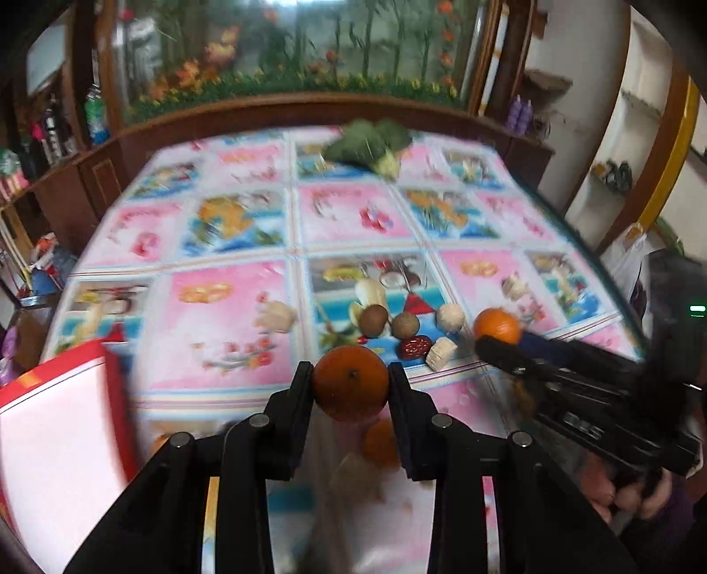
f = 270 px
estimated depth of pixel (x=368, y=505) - 0.14m
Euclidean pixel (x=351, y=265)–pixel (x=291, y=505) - 0.22m
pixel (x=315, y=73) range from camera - 0.90m
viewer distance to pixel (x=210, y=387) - 0.18m
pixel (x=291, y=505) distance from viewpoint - 0.13m
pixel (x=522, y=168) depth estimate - 1.22m
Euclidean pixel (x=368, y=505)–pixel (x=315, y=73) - 1.38m
